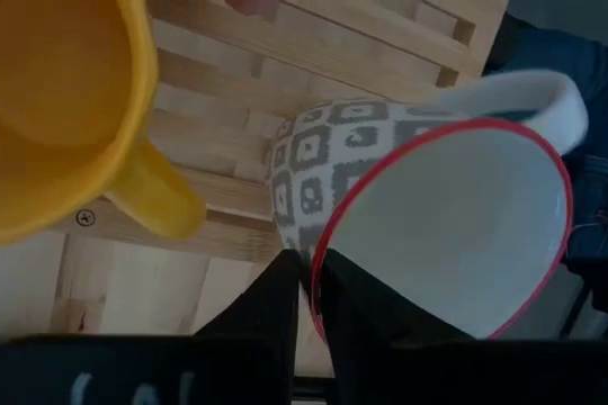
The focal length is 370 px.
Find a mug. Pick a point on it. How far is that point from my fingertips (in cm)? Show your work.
Where the fingertips would meet: pixel (314, 270), depth ≈ 11.0 cm
Mug: pixel (419, 187), depth ≈ 12.5 cm
Forward = object depth − fingertip depth = 12.5 − 11.0 = 1.5 cm
Right of the fingertips ≈ 3.7 cm
Down from the fingertips ≈ -2.6 cm
Straight-line distance = √(forward² + right² + down²) = √(1.5² + 3.7² + (-2.6)²) = 4.8 cm
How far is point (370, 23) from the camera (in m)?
0.197
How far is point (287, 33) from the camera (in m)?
0.190
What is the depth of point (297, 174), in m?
0.120
